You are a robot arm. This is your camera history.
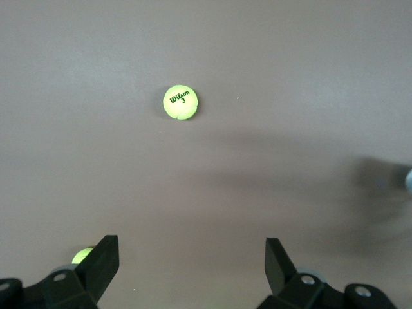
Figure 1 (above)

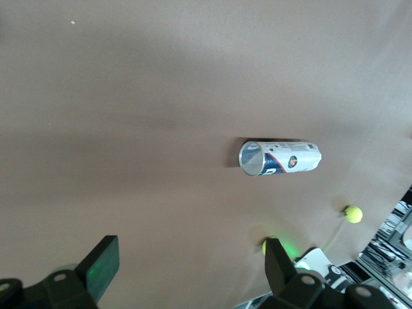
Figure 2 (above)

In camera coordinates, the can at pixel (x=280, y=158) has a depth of 53.3 cm.
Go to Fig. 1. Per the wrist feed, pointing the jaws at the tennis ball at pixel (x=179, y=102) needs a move up.
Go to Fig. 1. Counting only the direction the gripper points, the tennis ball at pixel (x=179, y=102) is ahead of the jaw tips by 32.4 cm.
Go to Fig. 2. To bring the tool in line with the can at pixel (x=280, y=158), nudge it right.
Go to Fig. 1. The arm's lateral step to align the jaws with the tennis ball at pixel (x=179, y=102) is 4.4 cm to the left.
